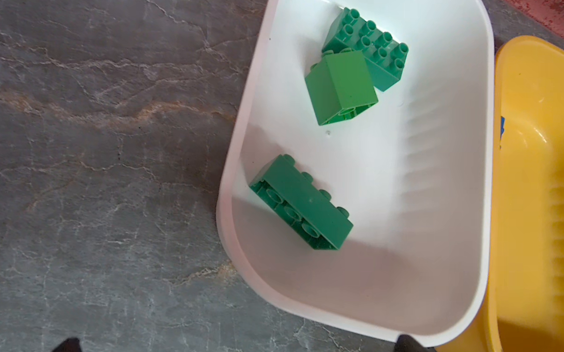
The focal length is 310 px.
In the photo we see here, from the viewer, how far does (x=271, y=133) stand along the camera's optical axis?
233mm

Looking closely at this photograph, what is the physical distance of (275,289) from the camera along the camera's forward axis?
0.147 meters

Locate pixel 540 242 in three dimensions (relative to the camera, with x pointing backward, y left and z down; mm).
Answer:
(-321, -228, 56)

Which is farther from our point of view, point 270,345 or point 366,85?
point 366,85

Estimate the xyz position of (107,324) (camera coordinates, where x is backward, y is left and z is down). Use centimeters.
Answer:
(-17.0, 10.2, 8.1)

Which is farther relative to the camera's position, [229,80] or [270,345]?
[229,80]

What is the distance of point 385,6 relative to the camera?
0.896 ft

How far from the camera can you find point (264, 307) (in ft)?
0.691

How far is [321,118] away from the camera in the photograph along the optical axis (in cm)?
24.6

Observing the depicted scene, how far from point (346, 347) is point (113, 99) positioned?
0.740 feet

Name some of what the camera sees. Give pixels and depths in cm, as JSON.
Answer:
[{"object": "grey marbled tabletop", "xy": [36, 141], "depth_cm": 17.2}, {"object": "shallow white plastic tub", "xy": [397, 261], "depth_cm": 23.6}]

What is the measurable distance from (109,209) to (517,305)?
33.1 cm

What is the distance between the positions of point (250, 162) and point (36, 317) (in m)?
0.154

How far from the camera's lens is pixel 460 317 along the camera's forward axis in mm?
187

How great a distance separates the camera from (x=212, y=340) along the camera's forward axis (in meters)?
0.193

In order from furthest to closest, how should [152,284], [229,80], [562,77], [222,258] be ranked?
[562,77] > [229,80] > [222,258] > [152,284]

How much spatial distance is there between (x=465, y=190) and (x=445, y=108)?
0.217ft

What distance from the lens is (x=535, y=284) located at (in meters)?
0.308
